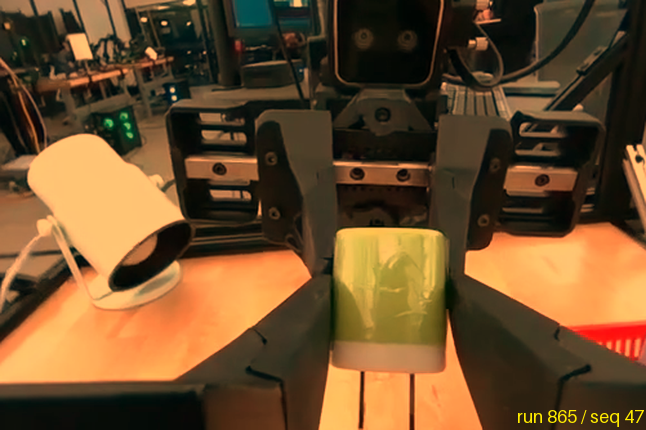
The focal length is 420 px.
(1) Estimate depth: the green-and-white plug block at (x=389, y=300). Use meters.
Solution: 0.100 m
